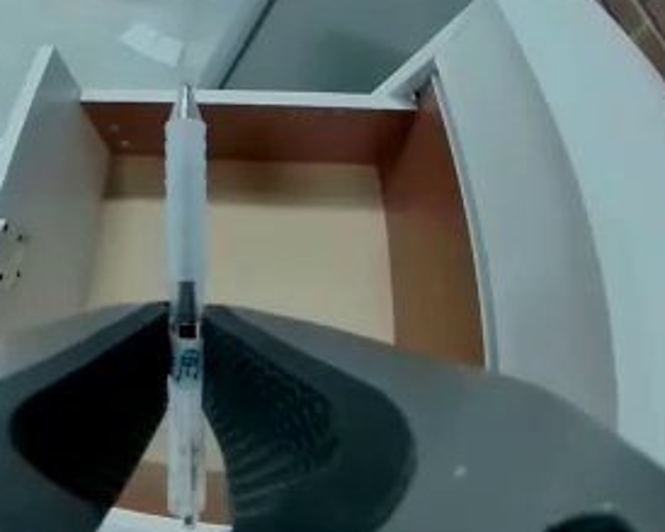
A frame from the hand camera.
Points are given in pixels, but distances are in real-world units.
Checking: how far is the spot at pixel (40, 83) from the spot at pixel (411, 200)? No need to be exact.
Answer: ~29 cm
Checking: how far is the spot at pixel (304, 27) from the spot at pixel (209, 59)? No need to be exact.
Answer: ~20 cm
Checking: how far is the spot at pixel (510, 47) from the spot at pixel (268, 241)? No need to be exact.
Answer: ~24 cm
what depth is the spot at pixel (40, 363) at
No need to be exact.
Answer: ~6 cm
